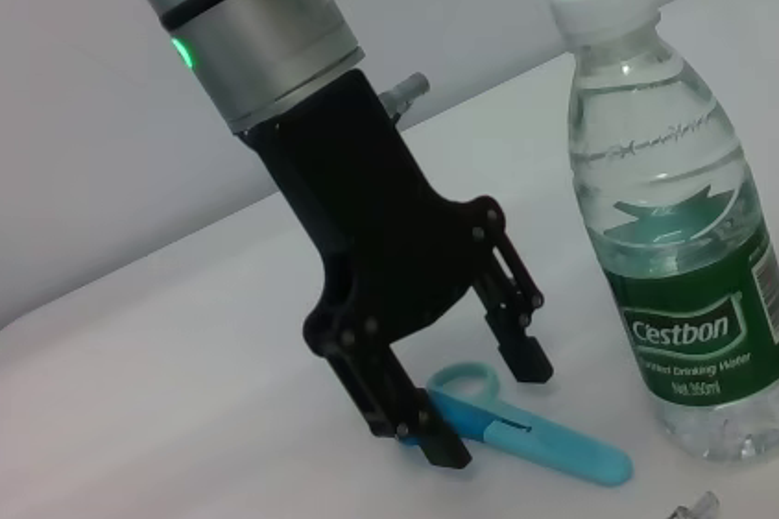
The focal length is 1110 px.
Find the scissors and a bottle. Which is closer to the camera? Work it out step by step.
Scissors: pixel (479, 414), depth: about 46.2 cm
Bottle: pixel (669, 200), depth: about 36.0 cm
Depths: 36.0 < 46.2
Closer: bottle
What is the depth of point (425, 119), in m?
0.865
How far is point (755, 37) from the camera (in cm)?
76.2
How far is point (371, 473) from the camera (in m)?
0.464
